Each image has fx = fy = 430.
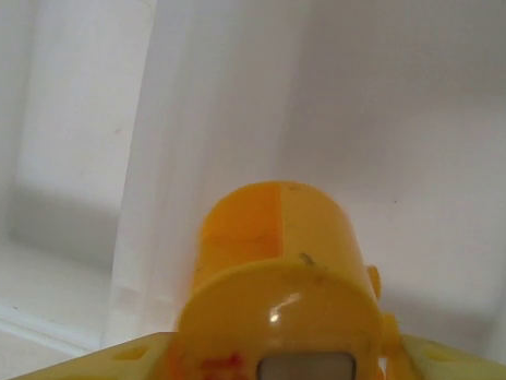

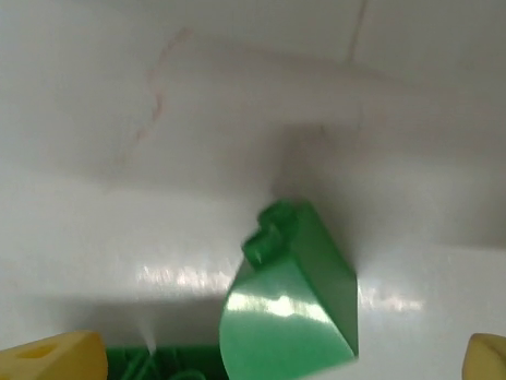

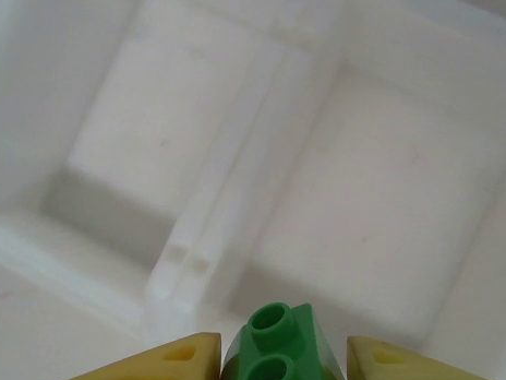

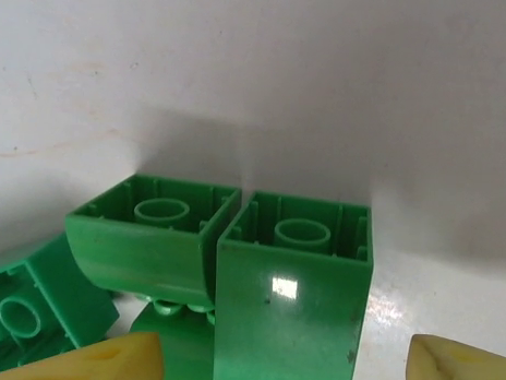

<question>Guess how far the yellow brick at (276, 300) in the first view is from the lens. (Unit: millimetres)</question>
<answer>about 72 mm</answer>
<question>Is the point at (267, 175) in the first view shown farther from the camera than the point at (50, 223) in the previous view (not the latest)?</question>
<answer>no</answer>
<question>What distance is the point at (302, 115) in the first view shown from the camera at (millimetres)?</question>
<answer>about 169 mm</answer>
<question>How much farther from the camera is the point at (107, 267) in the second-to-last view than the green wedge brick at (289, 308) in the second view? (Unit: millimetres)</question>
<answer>126 mm</answer>
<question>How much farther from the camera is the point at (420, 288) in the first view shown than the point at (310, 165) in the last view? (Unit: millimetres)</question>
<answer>55 mm</answer>
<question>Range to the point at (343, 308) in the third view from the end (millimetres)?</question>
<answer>about 98 mm</answer>
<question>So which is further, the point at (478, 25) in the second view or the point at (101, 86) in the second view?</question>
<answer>the point at (101, 86) in the second view</answer>
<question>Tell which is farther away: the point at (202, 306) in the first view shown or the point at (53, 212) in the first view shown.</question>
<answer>the point at (53, 212) in the first view shown</answer>
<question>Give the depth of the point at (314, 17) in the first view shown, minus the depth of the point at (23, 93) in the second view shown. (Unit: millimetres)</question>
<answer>42 mm</answer>
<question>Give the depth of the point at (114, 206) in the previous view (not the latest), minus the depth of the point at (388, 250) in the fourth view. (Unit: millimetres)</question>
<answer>132 mm</answer>
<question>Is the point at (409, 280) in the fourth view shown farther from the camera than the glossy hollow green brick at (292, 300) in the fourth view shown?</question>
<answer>yes</answer>
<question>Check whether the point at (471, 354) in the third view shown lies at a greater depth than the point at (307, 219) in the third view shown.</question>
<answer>no</answer>
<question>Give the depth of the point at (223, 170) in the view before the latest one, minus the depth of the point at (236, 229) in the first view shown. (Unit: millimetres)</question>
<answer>73 mm</answer>
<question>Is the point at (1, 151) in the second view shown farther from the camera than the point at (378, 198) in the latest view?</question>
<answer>yes</answer>
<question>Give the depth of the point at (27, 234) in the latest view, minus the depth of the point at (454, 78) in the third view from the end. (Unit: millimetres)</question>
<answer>43 mm</answer>
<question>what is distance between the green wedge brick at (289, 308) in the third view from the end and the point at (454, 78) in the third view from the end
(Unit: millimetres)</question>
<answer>about 64 mm</answer>
